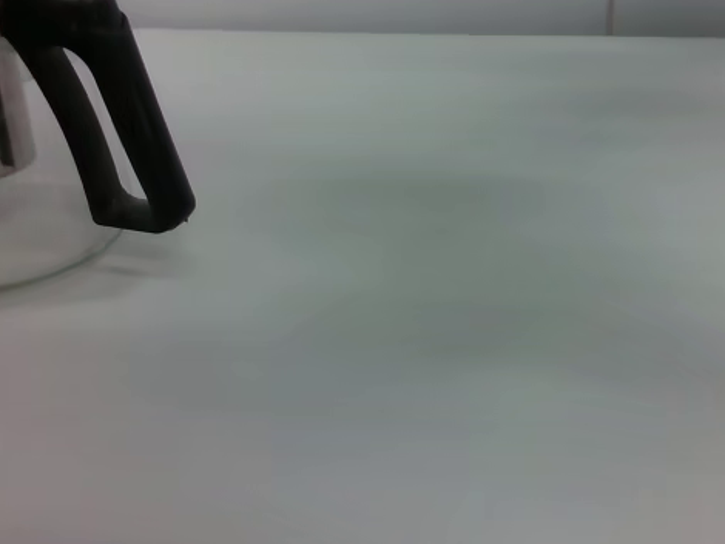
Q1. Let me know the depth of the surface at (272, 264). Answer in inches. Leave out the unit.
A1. 15.3

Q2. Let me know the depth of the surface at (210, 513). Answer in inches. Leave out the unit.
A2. 10.1

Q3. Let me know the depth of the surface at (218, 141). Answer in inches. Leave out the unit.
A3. 20.7

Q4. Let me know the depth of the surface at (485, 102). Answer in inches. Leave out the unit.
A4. 22.2

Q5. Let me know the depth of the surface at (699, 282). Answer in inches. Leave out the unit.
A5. 14.1

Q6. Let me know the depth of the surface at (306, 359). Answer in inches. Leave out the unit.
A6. 12.8

